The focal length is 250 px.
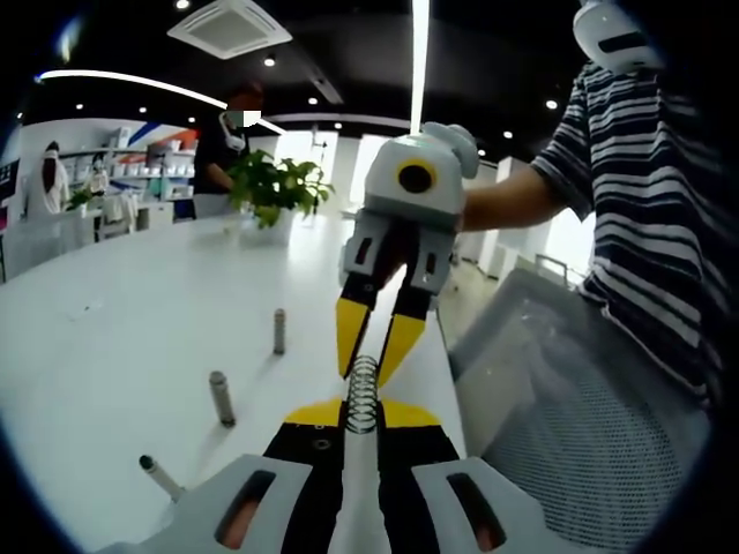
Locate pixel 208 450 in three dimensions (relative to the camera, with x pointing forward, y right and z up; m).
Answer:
(0.133, -0.126, -0.133)

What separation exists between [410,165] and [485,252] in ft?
16.47

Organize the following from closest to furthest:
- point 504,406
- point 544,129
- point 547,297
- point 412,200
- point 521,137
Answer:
1. point 412,200
2. point 504,406
3. point 547,297
4. point 544,129
5. point 521,137

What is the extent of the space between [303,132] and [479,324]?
571.6 centimetres

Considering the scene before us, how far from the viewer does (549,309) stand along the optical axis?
23.7 cm

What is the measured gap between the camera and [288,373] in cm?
25.1

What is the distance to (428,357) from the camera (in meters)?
0.33

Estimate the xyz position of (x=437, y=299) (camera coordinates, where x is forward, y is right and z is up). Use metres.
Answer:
(0.165, 0.050, -0.009)

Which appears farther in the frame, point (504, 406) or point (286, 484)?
point (504, 406)

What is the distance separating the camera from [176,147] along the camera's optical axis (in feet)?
9.90

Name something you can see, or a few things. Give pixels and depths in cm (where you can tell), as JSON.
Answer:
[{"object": "potted plant", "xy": [273, 191], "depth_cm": 72.5}, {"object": "thin pin", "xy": [156, 474]}]

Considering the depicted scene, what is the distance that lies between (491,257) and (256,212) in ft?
14.55

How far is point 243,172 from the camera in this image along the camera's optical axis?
69.8cm

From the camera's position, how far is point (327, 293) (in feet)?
1.57

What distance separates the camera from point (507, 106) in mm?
2473

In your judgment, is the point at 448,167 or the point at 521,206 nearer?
the point at 448,167

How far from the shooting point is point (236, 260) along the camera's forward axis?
0.58 meters

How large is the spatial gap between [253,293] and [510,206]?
44.5 cm
